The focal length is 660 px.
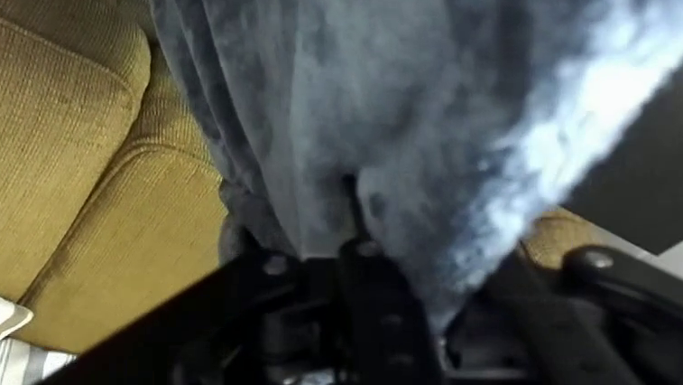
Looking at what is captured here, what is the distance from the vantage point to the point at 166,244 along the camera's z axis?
73.6cm

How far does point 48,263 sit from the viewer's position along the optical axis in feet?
2.403

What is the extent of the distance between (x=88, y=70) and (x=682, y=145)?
57.9 cm

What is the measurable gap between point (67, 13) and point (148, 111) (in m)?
0.126

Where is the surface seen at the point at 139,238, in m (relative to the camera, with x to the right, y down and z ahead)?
(-0.226, 0.051, 0.724)

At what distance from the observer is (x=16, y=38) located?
0.557 metres

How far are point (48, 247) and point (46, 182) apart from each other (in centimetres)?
10.2

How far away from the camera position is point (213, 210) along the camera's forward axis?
71.2 centimetres

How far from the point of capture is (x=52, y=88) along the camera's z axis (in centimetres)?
58.5

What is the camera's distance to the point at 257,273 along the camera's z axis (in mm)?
126

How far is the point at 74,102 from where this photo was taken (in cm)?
60.0

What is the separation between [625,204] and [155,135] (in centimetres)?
49.9

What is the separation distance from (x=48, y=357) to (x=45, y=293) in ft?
0.360

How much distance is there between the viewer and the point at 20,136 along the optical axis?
592 mm

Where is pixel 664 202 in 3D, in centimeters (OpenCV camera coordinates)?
(33.6, 0.9, 74.9)

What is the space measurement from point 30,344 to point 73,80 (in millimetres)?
403

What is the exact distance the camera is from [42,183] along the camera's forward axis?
0.639m

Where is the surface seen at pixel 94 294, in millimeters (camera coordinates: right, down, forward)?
(-298, 123, 778)
